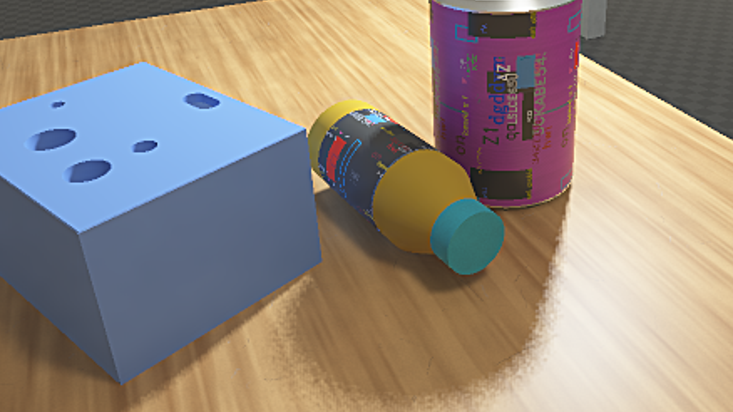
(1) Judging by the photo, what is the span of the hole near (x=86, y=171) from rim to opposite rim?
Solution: approximately 1.8 centimeters
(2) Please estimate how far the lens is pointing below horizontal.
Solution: approximately 31°
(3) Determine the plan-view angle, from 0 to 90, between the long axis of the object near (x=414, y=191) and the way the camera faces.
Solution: approximately 26°
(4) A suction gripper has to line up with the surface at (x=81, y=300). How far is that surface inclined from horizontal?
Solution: approximately 90°
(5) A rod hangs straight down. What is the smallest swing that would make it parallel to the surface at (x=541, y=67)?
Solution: approximately 0°
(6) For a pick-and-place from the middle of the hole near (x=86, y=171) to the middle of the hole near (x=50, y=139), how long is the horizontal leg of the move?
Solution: approximately 4.0 centimeters
